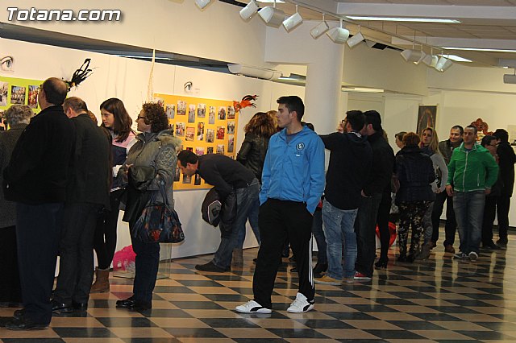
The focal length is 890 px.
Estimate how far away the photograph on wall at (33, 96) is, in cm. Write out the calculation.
Opposite edges: (34, 85), (32, 108)
Real size ≈ 19.3 cm
Size in the image = √((34 − 32)² + (108 − 85)²) = 23 px
Distance from the camera = focal length × real size / size in the image = 890 × 19.3 / 23 = 746.8 cm
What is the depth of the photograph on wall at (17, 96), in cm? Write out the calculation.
Opposite edges: (18, 85), (18, 104)
Real size ≈ 15.2 cm
Size in the image = 104 − 85 = 19 px
Distance from the camera = focal length × real size / size in the image = 890 × 15.2 / 19 = 712.0 cm
